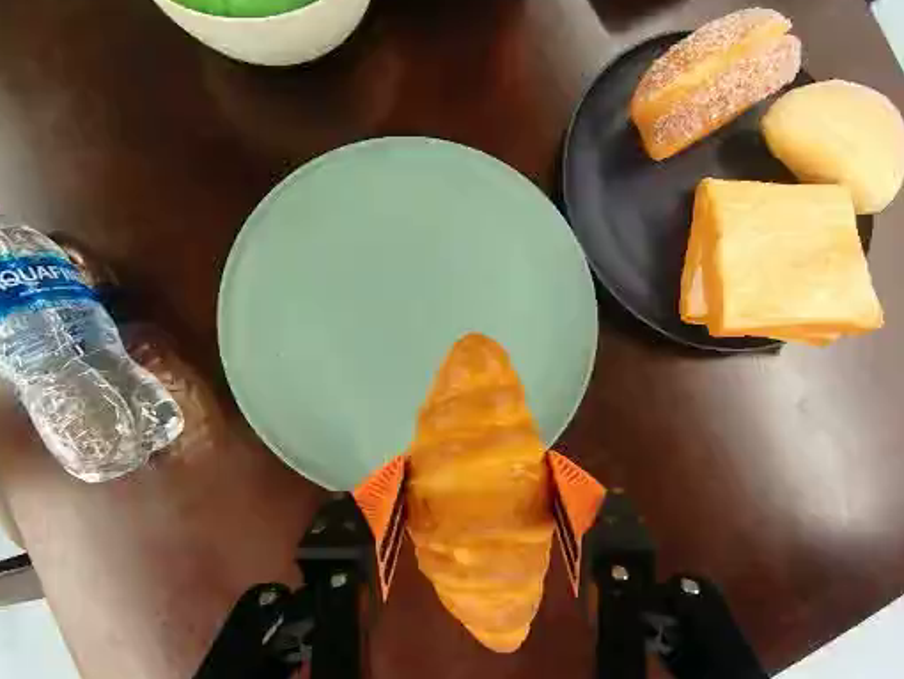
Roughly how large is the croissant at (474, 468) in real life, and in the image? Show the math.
Physical size ≈ 13.5 cm
Endpoints: (462, 336), (492, 647)
Size in pixels = √((492 - 462)² + (647 - 336)²) = 312 px
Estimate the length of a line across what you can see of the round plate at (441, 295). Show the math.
Physical size ≈ 25.3 cm
Endpoints: (221, 345), (585, 263)
Size in pixels = √((585 - 221)² + (345 - 263)²) = 373 px
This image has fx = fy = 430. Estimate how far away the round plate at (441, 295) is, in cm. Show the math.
Distance = focal length × physical size / size in pixels = 430 × 25.3 / 373 = 29.2 cm
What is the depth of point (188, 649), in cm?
27.9
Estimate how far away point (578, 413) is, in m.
0.31
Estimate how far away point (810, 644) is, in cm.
32.2
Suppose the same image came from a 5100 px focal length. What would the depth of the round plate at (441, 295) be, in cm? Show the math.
Distance = focal length × physical size / size in pixels = 5100 × 25.3 / 373 = 345.9 cm
